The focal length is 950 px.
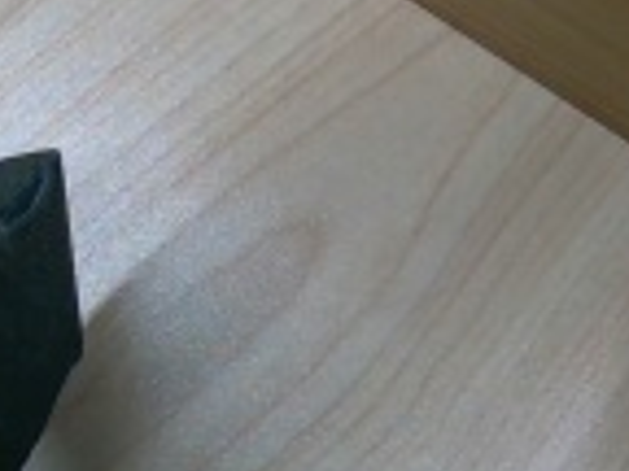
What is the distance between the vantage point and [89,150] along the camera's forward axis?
0.113m

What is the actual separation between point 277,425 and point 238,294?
1.5 centimetres

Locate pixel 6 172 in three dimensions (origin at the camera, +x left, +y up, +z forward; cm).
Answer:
(2.8, 0.6, 8.8)

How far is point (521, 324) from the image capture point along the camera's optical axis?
4.02 inches

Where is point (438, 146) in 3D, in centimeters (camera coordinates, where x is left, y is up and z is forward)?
(-1.5, 1.1, 11.2)

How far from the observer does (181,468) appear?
97 millimetres

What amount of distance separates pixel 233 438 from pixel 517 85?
0.054 metres

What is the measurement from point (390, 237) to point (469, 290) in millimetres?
11

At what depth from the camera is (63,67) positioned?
118 millimetres

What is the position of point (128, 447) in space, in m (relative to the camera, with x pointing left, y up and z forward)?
(0.019, -0.022, 0.098)

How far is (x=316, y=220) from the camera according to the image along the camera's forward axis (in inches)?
4.26

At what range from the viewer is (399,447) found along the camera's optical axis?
0.097m

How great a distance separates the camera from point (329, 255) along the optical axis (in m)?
0.106

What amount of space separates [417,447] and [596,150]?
4.1 cm

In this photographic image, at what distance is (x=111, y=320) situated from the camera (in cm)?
10.4

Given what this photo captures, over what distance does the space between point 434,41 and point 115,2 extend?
41mm

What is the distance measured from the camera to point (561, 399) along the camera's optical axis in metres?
0.099
